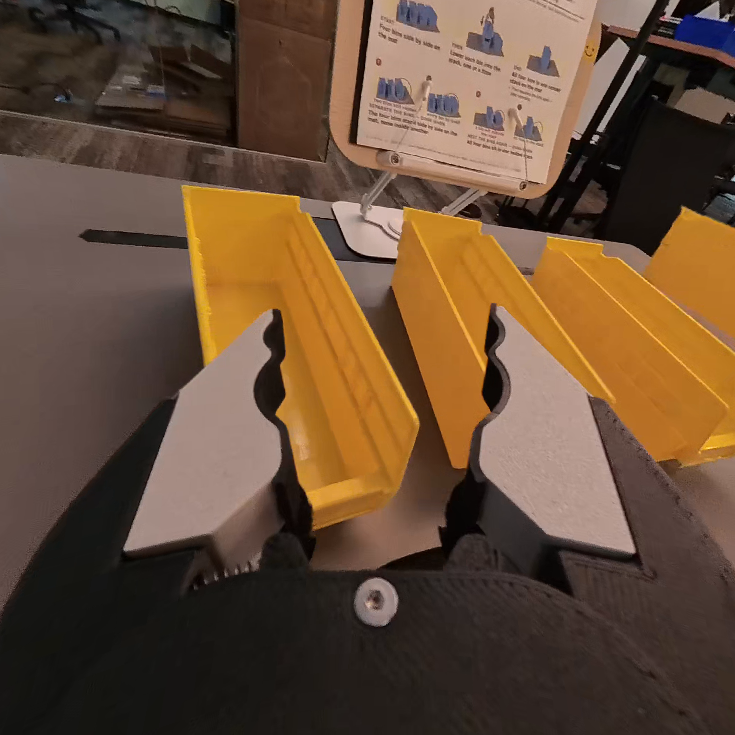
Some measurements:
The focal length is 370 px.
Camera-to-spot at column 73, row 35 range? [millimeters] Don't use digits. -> Three thousand three hundred sixty-six millimetres
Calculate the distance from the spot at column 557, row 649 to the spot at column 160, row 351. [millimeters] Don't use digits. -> Three hundred fifty-one millimetres
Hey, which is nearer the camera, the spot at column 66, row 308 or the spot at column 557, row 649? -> The spot at column 557, row 649
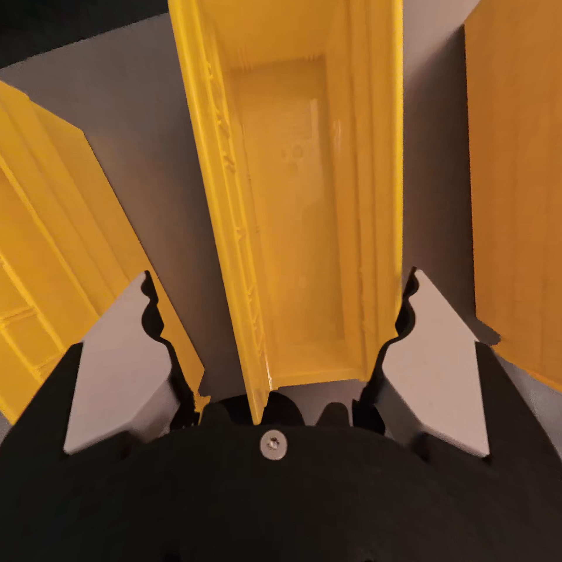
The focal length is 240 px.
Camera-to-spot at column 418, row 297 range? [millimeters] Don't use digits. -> Ninety-nine millimetres
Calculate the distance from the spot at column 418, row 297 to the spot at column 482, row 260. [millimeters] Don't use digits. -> One hundred eighty-seven millimetres
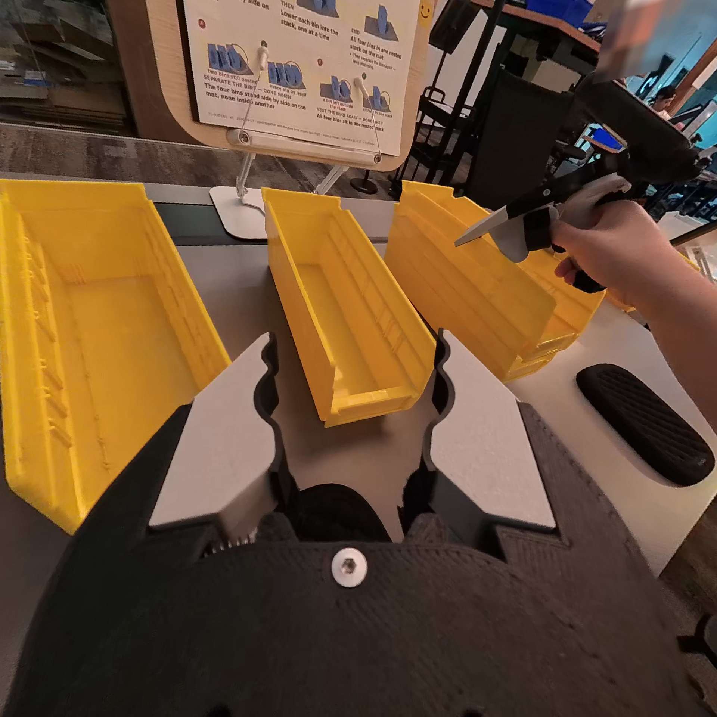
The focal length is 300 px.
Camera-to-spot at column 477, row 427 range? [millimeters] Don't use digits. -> Eighty-one millimetres
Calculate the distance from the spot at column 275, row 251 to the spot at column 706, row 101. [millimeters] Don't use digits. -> Seven thousand six hundred ten millimetres
